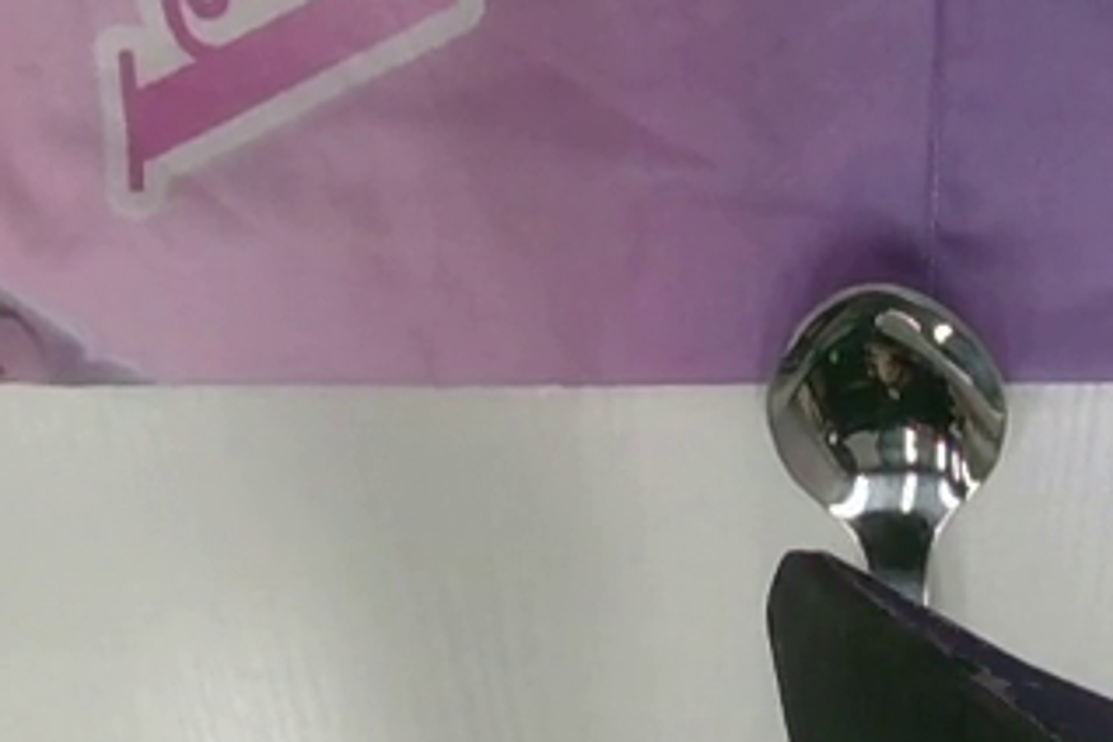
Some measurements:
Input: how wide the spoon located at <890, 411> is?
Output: 4.4 cm
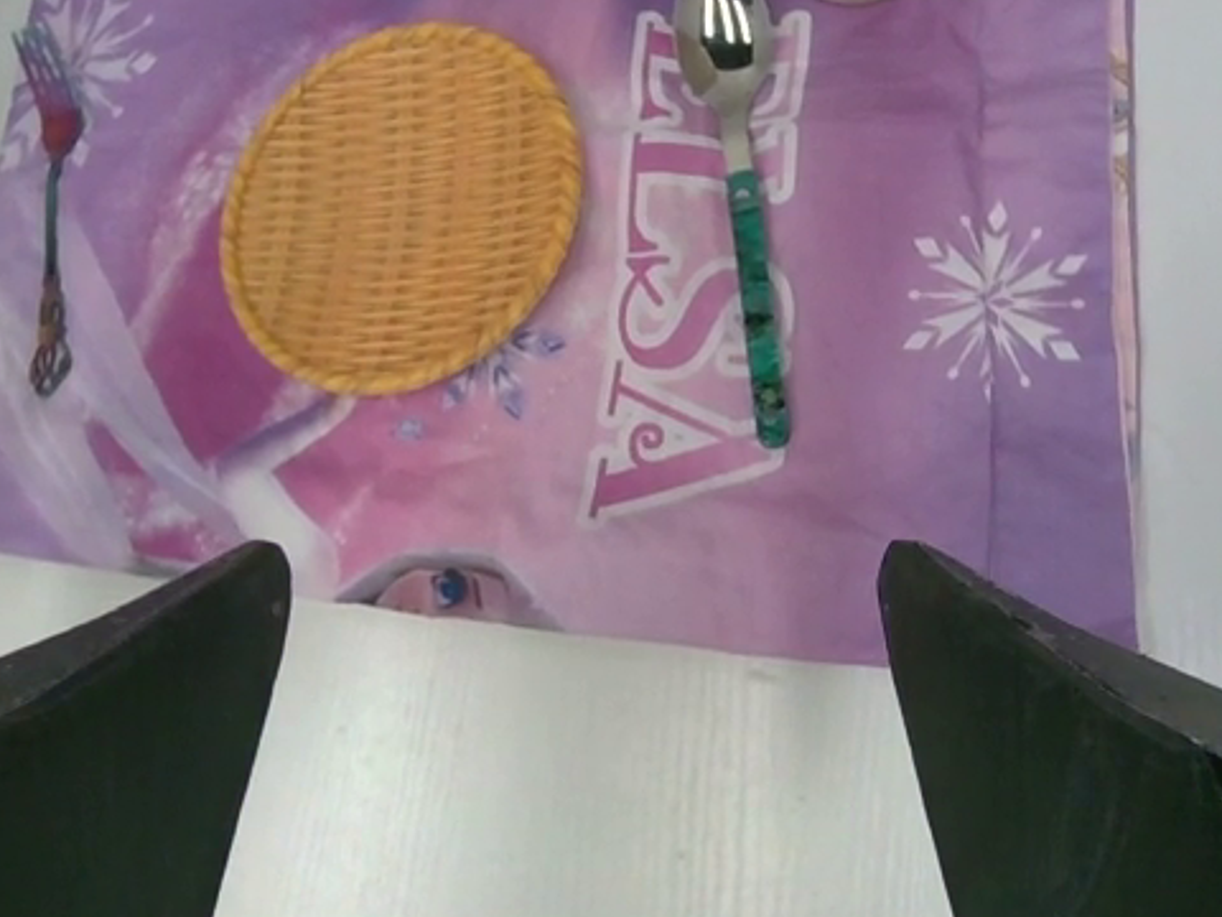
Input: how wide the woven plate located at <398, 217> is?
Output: 17.6 cm
